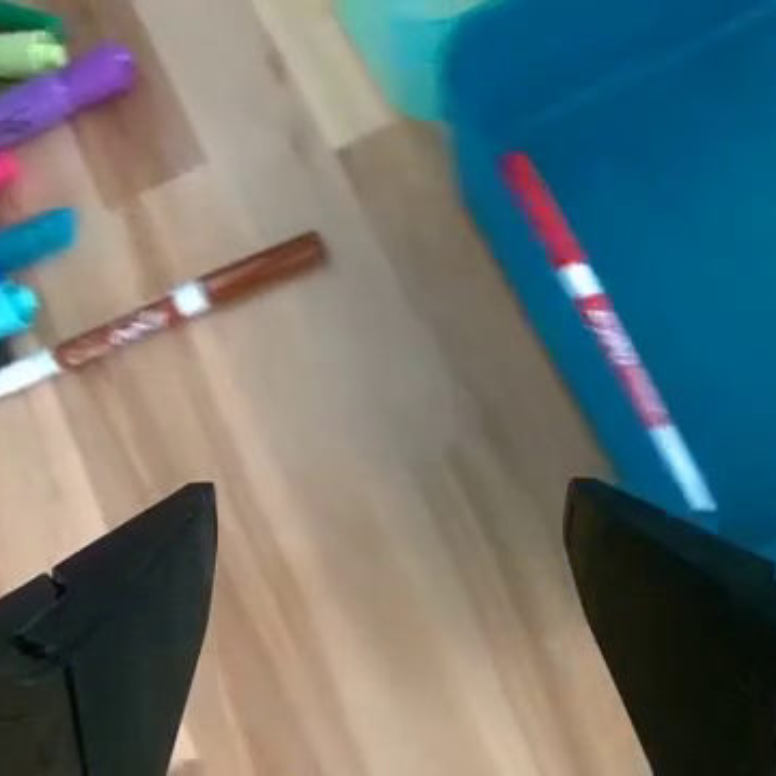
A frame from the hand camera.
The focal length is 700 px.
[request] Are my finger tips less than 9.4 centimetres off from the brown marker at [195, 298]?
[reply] no
